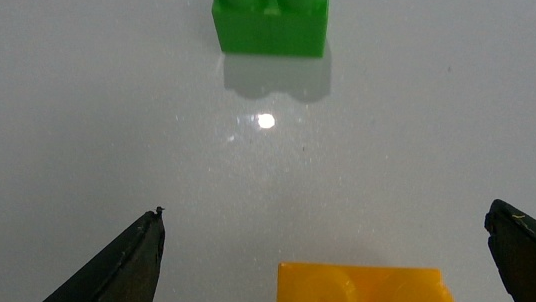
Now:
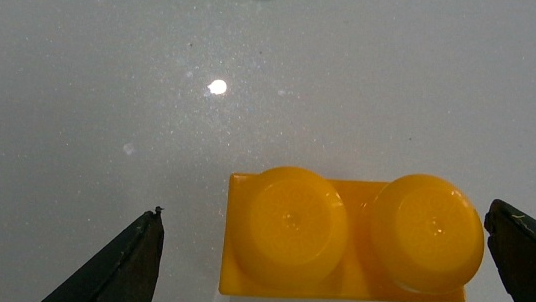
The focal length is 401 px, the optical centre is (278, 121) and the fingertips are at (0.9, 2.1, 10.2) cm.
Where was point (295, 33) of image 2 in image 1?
[332, 132]
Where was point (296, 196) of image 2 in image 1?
[324, 287]
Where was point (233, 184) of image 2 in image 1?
[281, 271]
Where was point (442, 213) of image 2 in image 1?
[424, 299]
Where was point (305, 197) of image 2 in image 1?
[330, 288]
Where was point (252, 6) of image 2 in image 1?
[298, 108]
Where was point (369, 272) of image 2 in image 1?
out of view
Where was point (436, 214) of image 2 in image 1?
[419, 300]
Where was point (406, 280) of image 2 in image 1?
out of view
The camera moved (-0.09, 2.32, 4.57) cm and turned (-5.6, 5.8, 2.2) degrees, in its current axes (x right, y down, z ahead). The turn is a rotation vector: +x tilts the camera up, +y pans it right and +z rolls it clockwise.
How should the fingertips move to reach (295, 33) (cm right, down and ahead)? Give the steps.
Same point in image 1: (332, 132)
Lens distortion: small
With the camera's turn undone = (332, 132) rotated by (5.6, -5.8, -2.2) degrees = (291, 92)
Parallax in y = 92 - 33 = 59 px
Pixels from centre = 92 - 121 = -29 px
Depth = (focal length * move down - pixels from centre * move ahead) / parallax = (401 * 2.32 - (-29) * 4.57) / 59 = (930.32 - (-132.53)) / 59 = 1062.85 / 59 = 18.0 cm
Right of the camera = (x - centre x) * depth / focal length = (295 - 278) * 18.0 / 401 = 0.8 cm
Down from the camera = (y - centre y) * depth / focal length = (33 - 121) * 18.0 / 401 = -4.0 cm
From the fingertips = (right, down, depth) - fingertips = (0.8, -4.0, 18.0) - (0.9, 2.1, 10.2) = (-0.1, -6.1, 7.8) cm
Would closing now pinch that exact spot? no
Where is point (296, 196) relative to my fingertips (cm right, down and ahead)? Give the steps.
Same point in image 1: (324, 287)
Lens distortion: small
With the camera's turn undone = (324, 287) rotated by (5.6, -5.8, -2.2) degrees = (288, 241)
Parallax in y = 241 - 196 = 45 px
Pixels from centre = 241 - 121 = 120 px
Depth = (focal length * move down - pixels from centre * move ahead) / parallax = (401 * 2.32 - 120 * 4.57) / 45 = (930.32 - 548.4) / 45 = 381.92 / 45 = 8.5 cm
Right of the camera = (x - centre x) * depth / focal length = (296 - 278) * 8.5 / 401 = 0.4 cm
Down from the camera = (y - centre y) * depth / focal length = (196 - 121) * 8.5 / 401 = 1.6 cm
From the fingertips = (right, down, depth) - fingertips = (0.4, 1.6, 8.5) - (0.9, 2.1, 10.2) = (-0.5, -0.5, -1.7) cm
Would closing now pinch that exact spot? maybe
